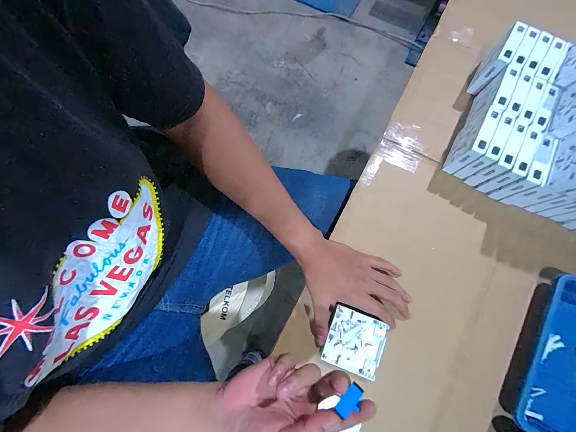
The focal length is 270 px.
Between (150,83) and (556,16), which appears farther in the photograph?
(556,16)

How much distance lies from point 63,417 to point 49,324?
15.7cm

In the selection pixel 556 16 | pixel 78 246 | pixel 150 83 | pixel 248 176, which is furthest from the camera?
pixel 556 16

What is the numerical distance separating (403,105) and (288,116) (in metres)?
0.924

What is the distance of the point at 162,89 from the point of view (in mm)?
306

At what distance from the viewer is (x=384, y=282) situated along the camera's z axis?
0.420m

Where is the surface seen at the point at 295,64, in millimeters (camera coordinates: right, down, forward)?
(39, -801, 1414)

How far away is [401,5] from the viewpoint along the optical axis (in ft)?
4.692

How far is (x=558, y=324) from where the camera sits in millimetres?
413

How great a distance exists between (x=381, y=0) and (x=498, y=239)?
1555mm

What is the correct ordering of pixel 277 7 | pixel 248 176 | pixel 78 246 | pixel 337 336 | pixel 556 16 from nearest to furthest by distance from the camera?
pixel 78 246 → pixel 248 176 → pixel 337 336 → pixel 556 16 → pixel 277 7

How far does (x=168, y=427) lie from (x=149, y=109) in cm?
35.2

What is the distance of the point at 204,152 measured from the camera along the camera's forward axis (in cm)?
35.7

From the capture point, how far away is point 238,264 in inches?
17.30

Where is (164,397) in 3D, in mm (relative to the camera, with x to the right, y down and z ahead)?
(-141, 208, 305)

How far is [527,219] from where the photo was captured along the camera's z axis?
0.465m

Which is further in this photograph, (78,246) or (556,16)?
(556,16)

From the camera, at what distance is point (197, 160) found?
1.220 ft

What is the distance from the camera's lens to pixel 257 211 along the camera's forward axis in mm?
396

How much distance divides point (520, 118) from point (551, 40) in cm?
16.0

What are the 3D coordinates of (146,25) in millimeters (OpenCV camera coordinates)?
(-141, -190, 266)

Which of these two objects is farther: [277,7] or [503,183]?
[277,7]

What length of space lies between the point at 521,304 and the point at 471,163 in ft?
0.771
